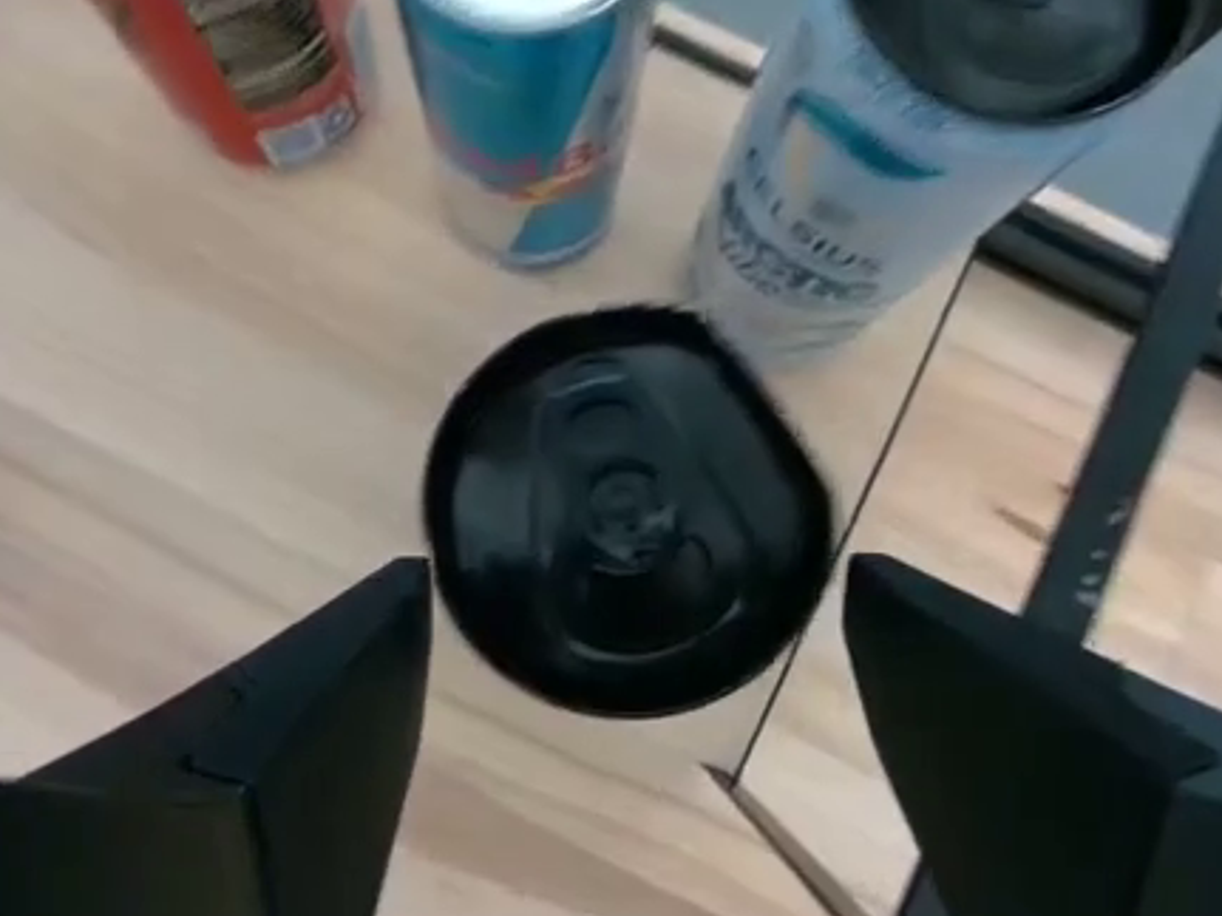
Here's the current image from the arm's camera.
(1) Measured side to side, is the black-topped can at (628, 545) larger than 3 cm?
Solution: Yep.
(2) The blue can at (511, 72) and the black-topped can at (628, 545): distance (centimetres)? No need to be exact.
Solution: 10
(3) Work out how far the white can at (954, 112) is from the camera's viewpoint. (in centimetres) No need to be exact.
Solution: 13
